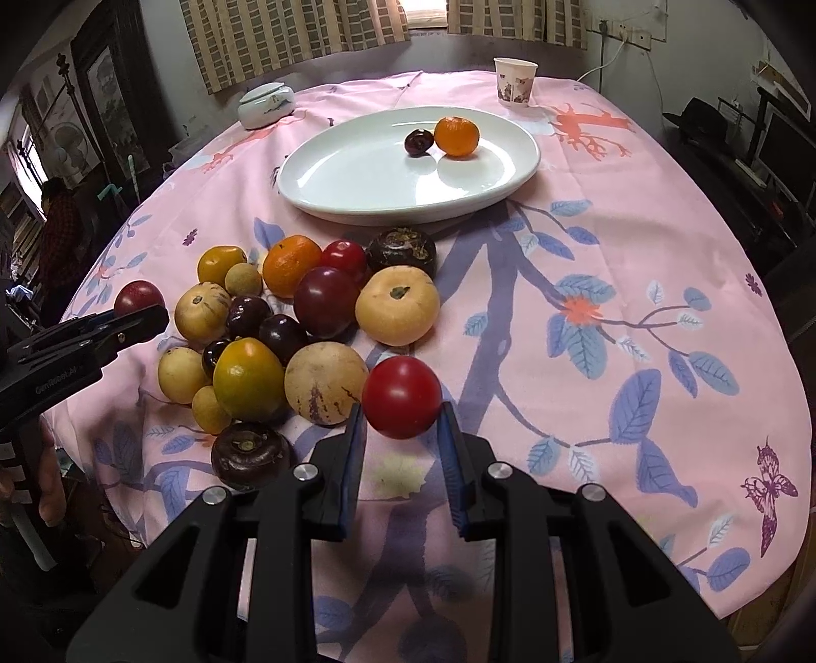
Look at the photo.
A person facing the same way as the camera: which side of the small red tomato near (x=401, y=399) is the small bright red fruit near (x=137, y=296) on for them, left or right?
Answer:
left
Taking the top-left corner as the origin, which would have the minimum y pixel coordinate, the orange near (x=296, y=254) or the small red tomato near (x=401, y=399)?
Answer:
the orange
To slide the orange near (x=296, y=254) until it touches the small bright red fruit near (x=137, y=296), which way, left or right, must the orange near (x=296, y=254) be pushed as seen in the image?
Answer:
left
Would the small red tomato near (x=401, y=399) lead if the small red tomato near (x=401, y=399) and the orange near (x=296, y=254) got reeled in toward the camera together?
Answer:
yes
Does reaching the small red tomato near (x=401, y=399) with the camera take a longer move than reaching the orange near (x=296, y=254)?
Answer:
no
